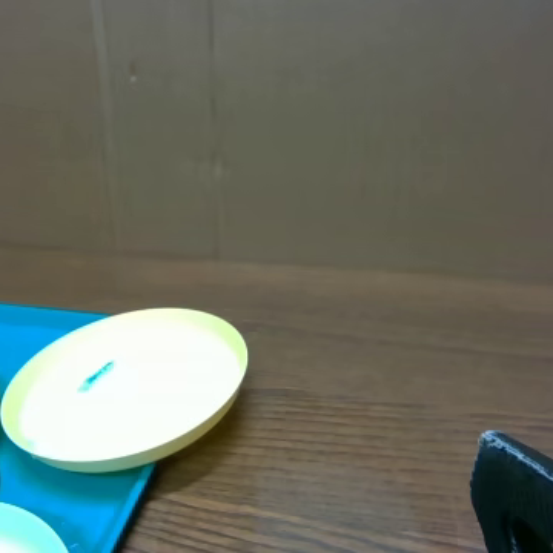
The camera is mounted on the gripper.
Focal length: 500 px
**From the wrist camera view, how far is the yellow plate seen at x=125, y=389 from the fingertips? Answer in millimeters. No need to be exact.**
320

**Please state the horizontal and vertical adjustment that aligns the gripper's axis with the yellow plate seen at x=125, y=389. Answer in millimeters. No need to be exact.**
87 left / 178 down

